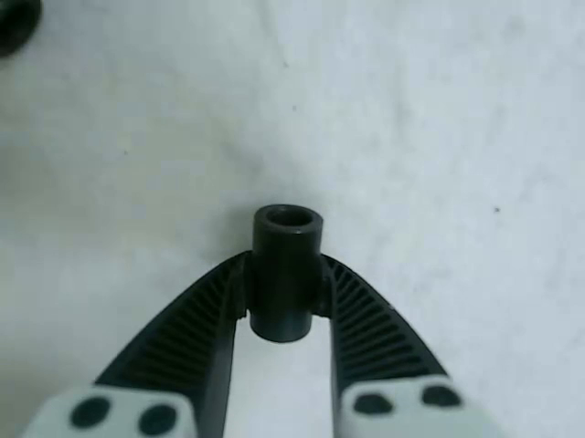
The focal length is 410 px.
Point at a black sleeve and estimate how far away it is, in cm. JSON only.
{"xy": [288, 235], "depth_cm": 11.7}
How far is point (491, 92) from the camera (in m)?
0.13
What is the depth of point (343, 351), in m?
0.09
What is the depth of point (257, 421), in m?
0.17
